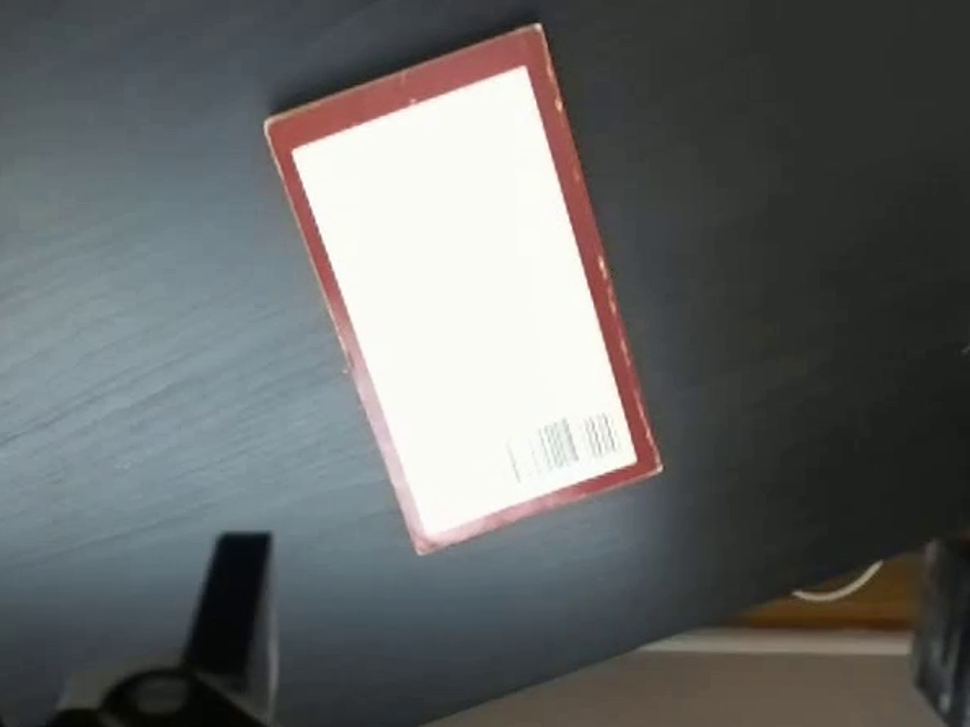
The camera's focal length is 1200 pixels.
1. real length of the book at 470,297?
1: 19cm
2: 40cm
1
2. Let's figure out how wide the book at 470,297 is.
1: 11cm
2: 17cm
3: 26cm
1
